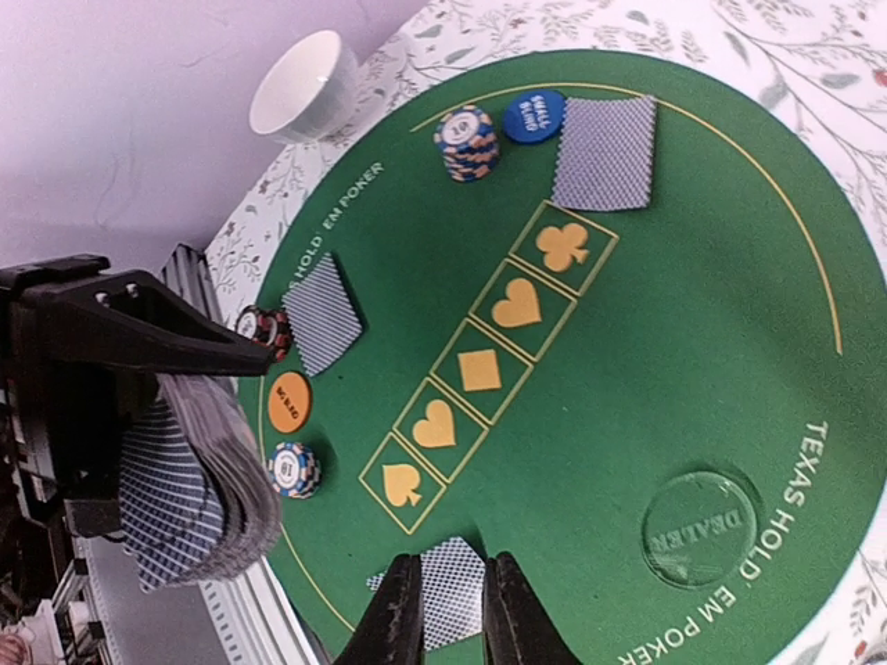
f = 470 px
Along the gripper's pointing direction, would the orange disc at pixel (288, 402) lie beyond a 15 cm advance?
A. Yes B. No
A
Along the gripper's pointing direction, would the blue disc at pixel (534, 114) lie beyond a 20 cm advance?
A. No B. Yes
B
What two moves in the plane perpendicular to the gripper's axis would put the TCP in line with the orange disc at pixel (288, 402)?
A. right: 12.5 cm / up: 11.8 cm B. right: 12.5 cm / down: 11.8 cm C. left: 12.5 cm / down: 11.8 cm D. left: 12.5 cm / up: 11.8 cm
C
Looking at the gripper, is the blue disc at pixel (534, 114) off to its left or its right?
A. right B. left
A
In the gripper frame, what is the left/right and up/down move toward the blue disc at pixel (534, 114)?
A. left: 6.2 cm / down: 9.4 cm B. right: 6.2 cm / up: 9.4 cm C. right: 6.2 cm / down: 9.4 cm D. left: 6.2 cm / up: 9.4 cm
B
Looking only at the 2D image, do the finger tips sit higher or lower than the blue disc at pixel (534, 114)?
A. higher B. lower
B
